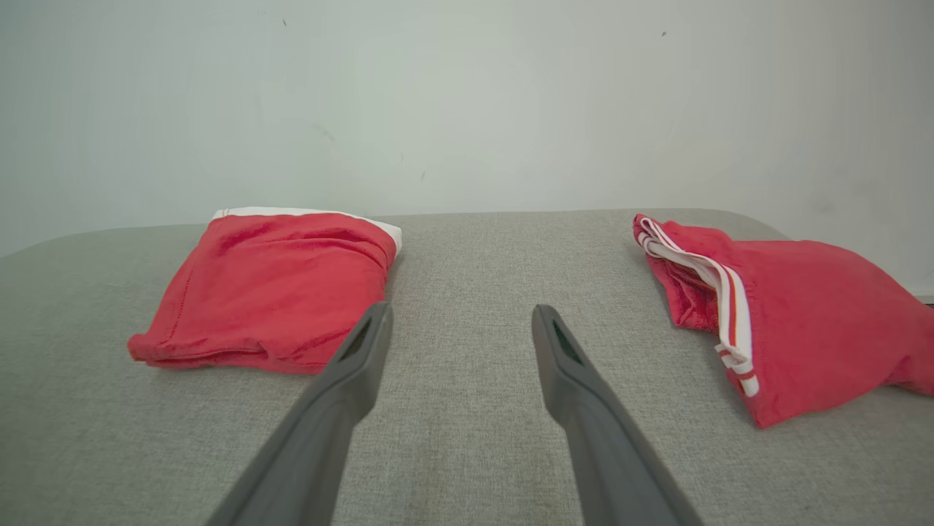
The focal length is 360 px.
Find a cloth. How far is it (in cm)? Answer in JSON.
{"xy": [277, 283], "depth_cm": 24.5}
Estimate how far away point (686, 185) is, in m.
0.619
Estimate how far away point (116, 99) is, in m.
0.605
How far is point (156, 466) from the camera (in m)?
0.189
